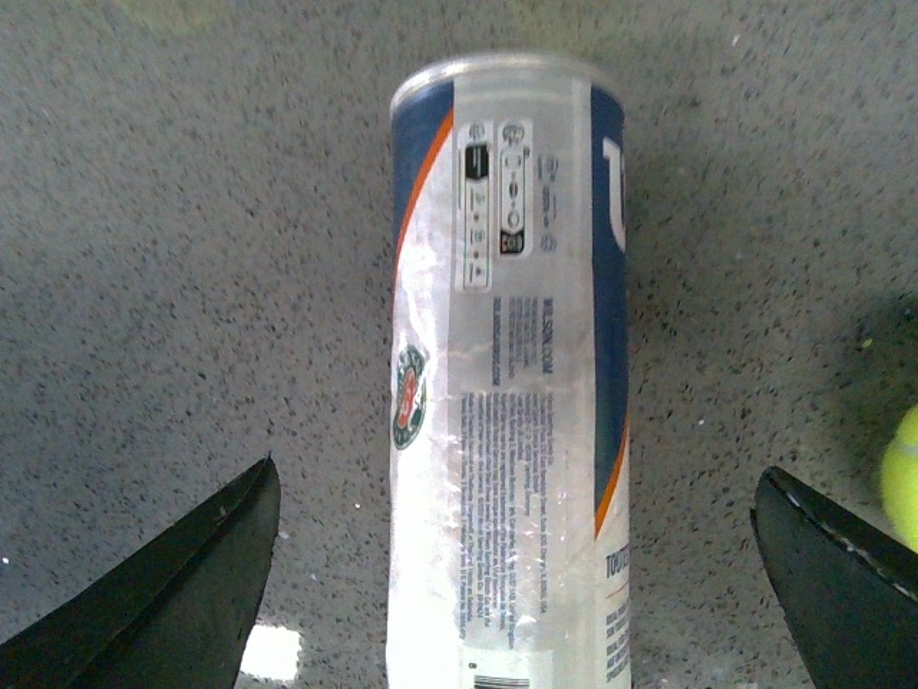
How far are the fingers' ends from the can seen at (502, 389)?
2.0 inches
